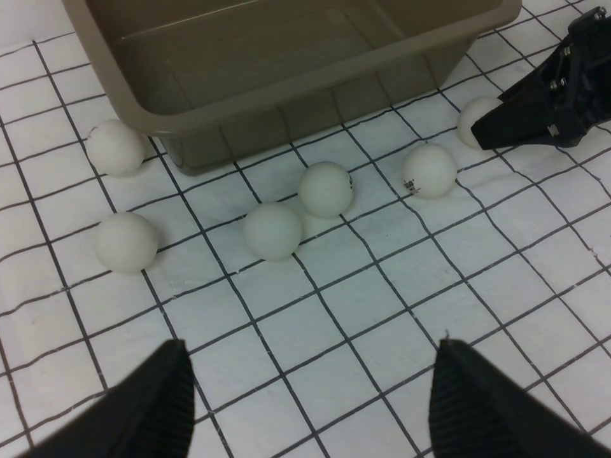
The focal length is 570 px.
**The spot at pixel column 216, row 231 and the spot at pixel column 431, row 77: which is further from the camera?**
The spot at pixel column 431, row 77.

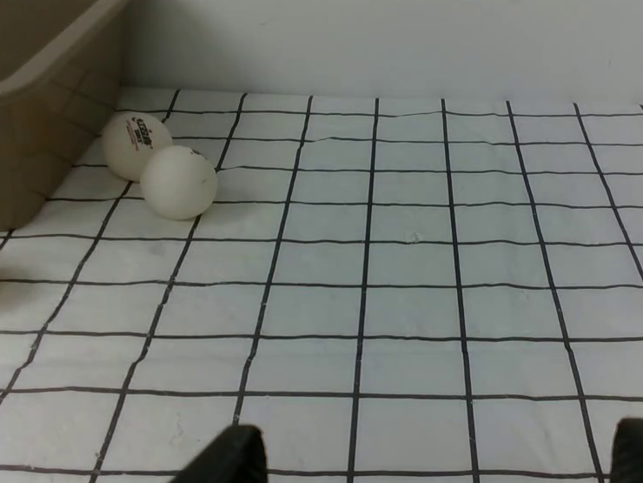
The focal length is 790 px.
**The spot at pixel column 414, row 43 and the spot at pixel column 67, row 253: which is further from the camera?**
The spot at pixel column 414, row 43.

